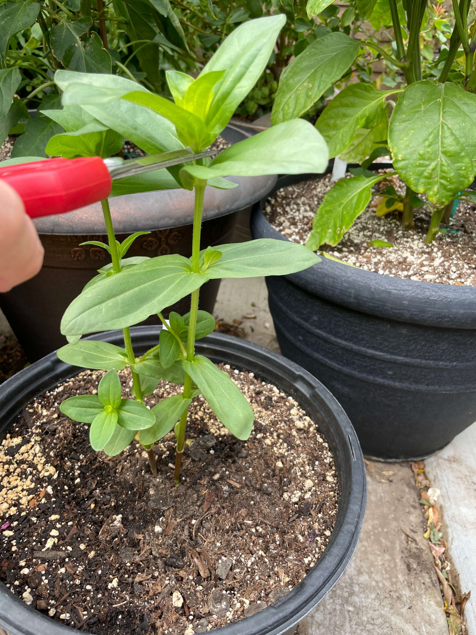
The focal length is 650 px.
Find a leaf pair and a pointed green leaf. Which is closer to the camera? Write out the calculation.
Leaf pair: at (173, 284), depth ≈ 39.8 cm
Pointed green leaf: at (269, 153), depth ≈ 33.3 cm
Compare the depths: 33.3 < 39.8
Closer to the camera: pointed green leaf
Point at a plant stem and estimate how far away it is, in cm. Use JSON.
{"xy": [192, 323], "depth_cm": 43.9}
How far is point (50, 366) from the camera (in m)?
0.620
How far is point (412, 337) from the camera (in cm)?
64.7
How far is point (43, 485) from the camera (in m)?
0.550
